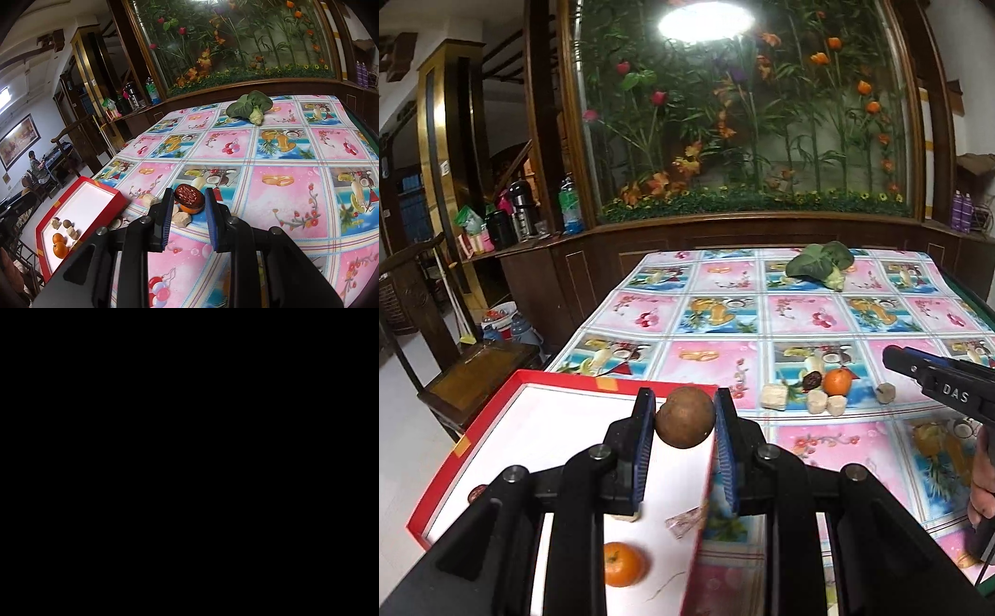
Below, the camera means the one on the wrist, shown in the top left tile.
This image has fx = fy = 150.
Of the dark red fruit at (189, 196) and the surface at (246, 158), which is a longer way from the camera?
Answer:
the surface at (246, 158)
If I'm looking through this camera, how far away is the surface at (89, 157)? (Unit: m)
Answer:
approximately 1.078 m
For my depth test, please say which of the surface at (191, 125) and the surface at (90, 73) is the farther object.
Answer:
the surface at (90, 73)
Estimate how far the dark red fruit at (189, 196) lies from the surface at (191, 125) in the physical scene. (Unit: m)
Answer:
approximately 0.410 m
